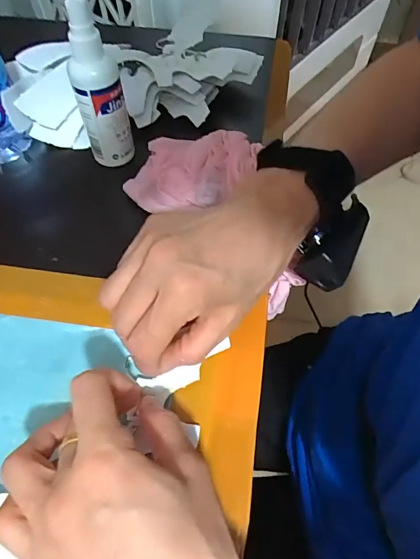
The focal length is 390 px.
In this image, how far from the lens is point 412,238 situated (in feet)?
4.115

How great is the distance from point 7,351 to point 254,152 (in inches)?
10.36

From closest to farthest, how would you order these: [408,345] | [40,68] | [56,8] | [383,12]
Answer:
[408,345] → [40,68] → [56,8] → [383,12]

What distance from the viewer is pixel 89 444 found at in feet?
0.559

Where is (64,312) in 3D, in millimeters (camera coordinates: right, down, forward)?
(-109, 25, 288)

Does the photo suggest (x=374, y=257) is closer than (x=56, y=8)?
No

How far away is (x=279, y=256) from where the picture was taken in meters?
0.231

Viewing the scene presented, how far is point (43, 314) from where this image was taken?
28.6 centimetres

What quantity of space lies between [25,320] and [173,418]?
5.59 inches

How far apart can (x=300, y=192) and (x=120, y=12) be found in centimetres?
61.0

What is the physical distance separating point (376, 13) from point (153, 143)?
79.8cm

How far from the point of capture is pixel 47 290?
0.982 ft

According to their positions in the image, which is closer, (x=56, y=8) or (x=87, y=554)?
(x=87, y=554)

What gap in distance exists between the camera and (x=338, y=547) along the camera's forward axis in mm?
339

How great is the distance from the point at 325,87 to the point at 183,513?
95.0 centimetres

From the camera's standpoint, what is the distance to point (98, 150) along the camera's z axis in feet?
1.128

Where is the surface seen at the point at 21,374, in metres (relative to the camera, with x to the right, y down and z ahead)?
(-0.128, 0.064, 0.263)

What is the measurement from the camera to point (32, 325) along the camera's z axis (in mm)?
281

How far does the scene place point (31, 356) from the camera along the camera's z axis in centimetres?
26.9

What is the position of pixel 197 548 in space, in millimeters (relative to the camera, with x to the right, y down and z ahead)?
(-5, 106, 154)

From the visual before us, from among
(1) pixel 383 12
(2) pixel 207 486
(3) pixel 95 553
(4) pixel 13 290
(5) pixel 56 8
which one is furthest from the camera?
(1) pixel 383 12

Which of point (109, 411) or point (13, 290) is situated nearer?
point (109, 411)

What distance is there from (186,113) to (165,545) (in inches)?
14.23
